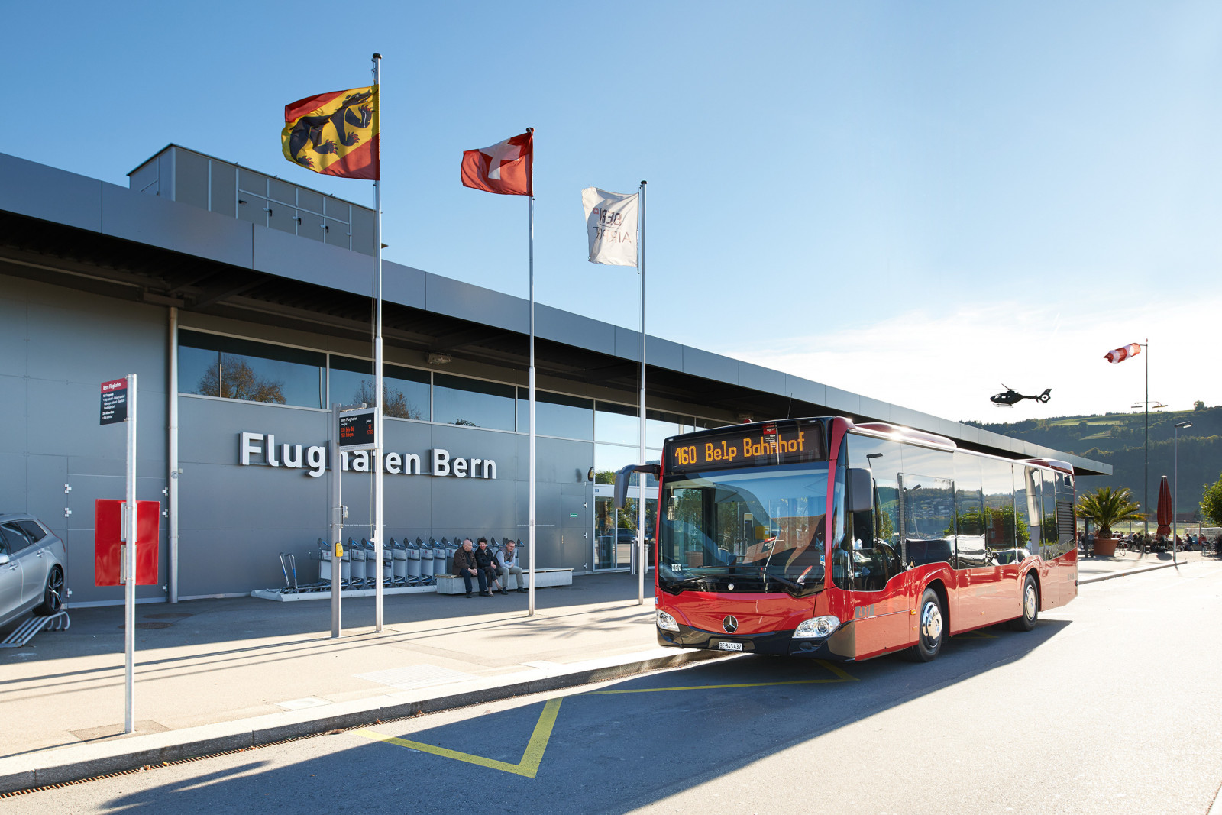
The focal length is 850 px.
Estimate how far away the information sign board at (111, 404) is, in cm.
685.2
